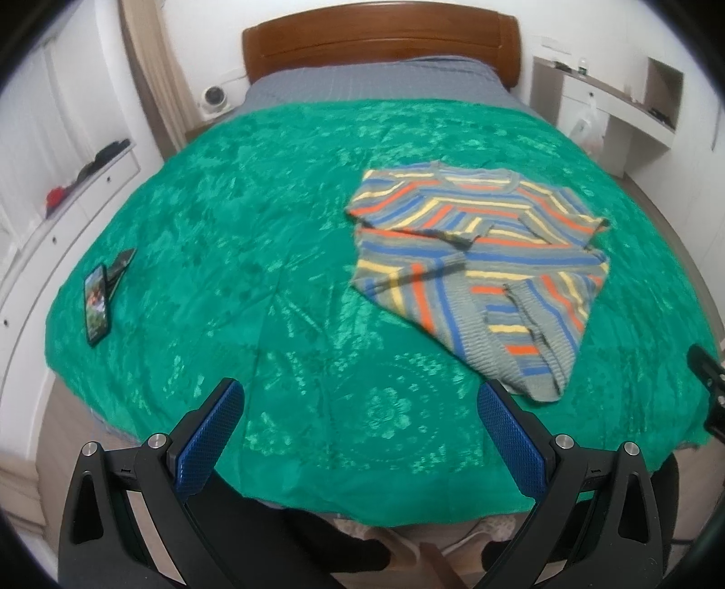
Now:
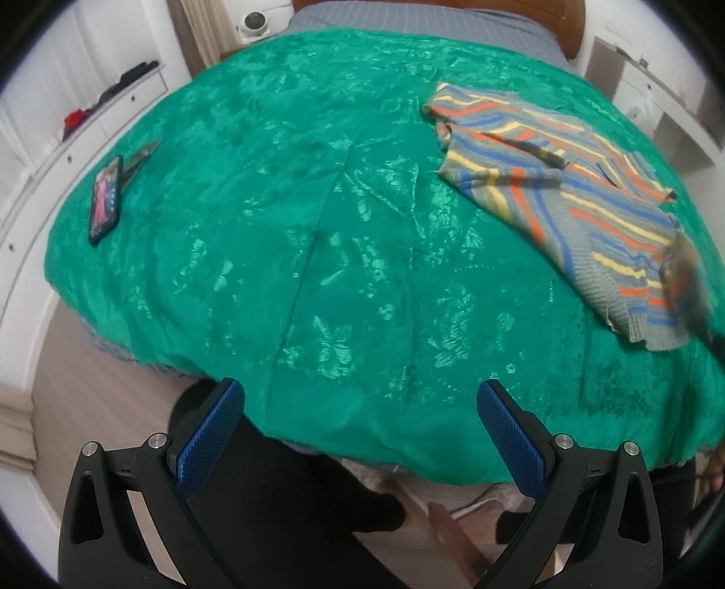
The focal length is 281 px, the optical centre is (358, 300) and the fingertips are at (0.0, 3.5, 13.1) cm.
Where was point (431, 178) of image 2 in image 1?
[344, 289]
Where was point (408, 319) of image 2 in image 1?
[326, 411]
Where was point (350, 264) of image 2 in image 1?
[284, 374]
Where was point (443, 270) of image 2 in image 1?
[350, 371]
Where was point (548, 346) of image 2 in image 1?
[444, 419]
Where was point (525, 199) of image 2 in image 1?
[425, 292]
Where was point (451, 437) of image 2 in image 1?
[371, 492]
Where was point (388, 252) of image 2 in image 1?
[309, 363]
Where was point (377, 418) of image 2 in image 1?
[314, 481]
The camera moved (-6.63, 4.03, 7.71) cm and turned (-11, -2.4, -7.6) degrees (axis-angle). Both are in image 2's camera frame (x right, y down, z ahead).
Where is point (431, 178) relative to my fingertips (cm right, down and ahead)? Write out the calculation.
In image 1: (344, 289)
Lens distortion: too large to triangulate
Depth by eye ≈ 24.3 cm
Right of the camera ≈ 6.9 cm
Down from the camera ≈ -11.6 cm
Offset = (right, down, depth) - fingertips = (6.9, -11.6, 24.3) - (0.0, 3.5, 13.1) = (6.9, -15.1, 11.2) cm
Between the fingers? no
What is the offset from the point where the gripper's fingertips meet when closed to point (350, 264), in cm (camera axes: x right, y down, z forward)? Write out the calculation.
In image 1: (284, 374)
Lens distortion: too large to triangulate
Depth by eye ≈ 21.4 cm
Right of the camera = (x - centre x) · depth / focal length = (350 - 358) · 21.4 / 281 = -0.6 cm
Down from the camera = (y - centre y) · depth / focal length = (264 - 300) · 21.4 / 281 = -2.7 cm
Offset = (right, down, depth) - fingertips = (-0.6, -2.7, 21.4) - (0.0, 3.5, 13.1) = (-0.6, -6.2, 8.3) cm
Between the fingers? no
